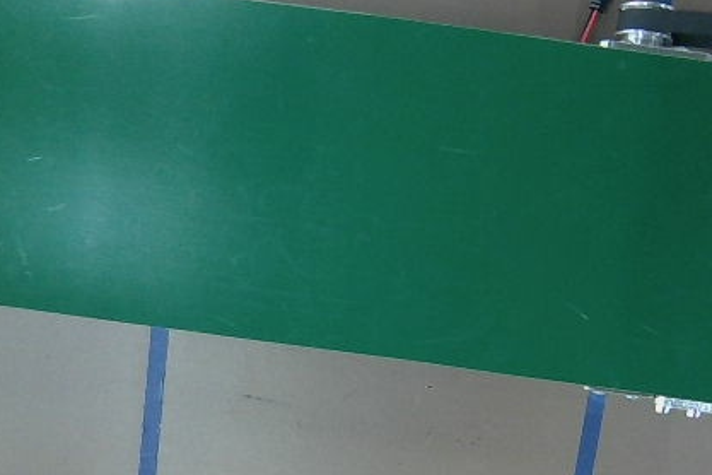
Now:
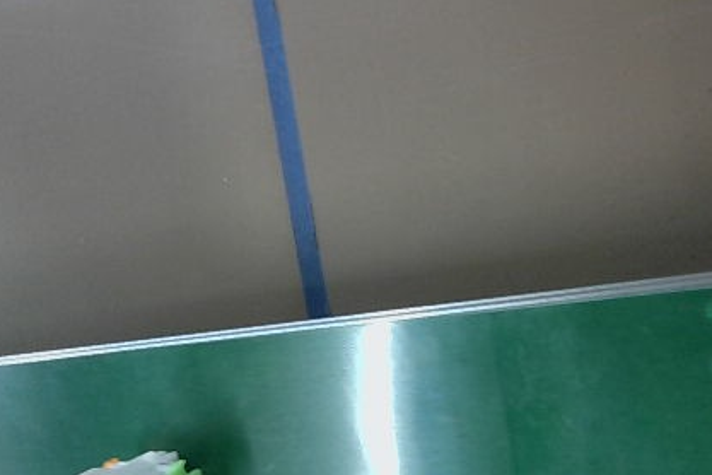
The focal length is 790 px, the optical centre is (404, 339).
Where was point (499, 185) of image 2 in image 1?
out of view
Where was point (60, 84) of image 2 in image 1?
out of view
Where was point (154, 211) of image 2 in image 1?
out of view
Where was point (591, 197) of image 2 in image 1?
out of view
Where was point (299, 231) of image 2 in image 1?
out of view
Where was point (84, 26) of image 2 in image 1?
out of view
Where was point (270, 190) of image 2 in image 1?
out of view
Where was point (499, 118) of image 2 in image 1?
out of view
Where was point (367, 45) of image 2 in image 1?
out of view
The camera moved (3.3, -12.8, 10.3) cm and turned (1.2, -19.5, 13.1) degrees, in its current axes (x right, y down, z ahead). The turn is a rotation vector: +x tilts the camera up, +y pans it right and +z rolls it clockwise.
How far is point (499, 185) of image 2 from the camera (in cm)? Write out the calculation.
Same point in image 1: out of view, so can't triangulate
Depth by eye: about 29.9 cm
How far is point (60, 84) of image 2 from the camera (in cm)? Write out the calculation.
Same point in image 1: out of view, so can't triangulate
Depth by eye: about 35.2 cm
